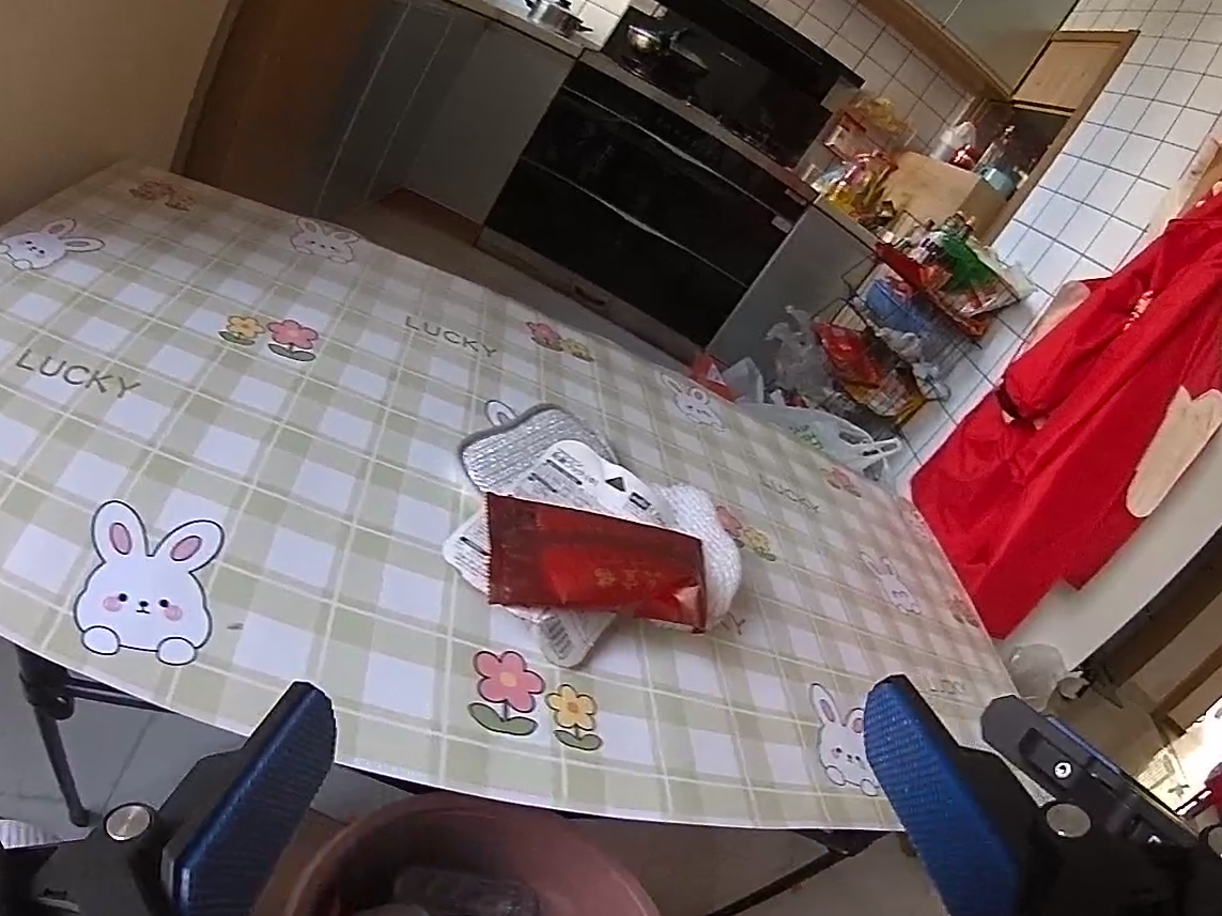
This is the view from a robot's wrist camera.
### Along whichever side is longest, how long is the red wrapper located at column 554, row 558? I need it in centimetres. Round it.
approximately 13 centimetres

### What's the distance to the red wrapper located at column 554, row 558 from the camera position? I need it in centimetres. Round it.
approximately 38 centimetres

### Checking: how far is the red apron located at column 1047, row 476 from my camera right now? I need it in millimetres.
approximately 880 millimetres

